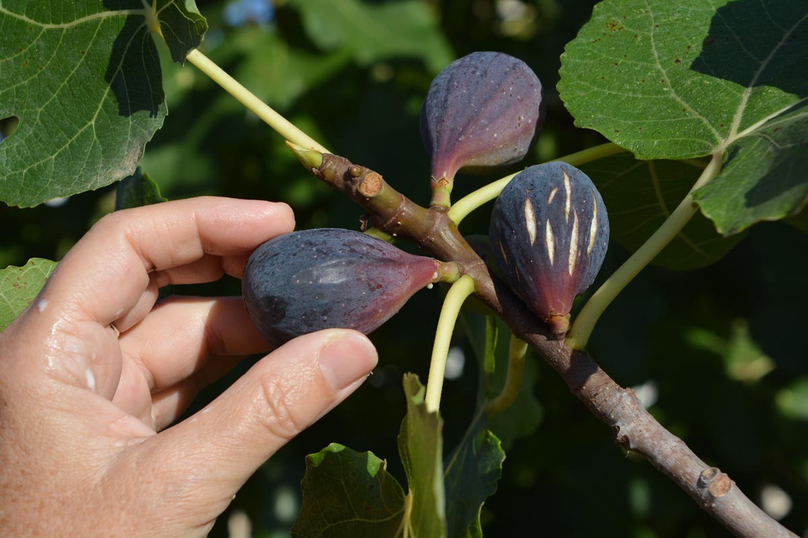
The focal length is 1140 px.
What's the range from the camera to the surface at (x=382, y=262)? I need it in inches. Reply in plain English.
It's about 14.0 in away.
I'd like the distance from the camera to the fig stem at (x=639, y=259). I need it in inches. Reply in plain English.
Roughly 14.2 in from the viewpoint.
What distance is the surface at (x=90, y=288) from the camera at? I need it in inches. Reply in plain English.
Close to 15.5 in.
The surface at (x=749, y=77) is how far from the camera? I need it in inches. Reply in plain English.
Somewhere near 15.2 in.
